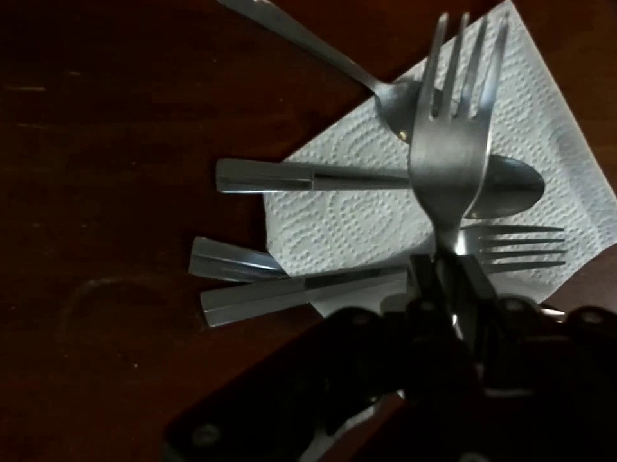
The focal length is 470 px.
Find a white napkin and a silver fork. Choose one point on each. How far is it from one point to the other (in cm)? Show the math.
White napkin: at (333, 230), depth ~ 23.4 cm
Silver fork: at (450, 133), depth ~ 18.7 cm
Difference in the image plane ~ 6.2 cm
Depth difference = 23.4 - 18.7 = 4.7 cm
Total distance = sqrt(difference in the image plane**2 + depth difference**2) = sqrt(6.2**2 + 4.7**2) = 7.8 cm
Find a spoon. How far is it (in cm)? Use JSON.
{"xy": [396, 95], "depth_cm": 22.7}
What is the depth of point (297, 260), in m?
0.234
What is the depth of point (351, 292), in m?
0.240
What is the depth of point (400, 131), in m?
0.229
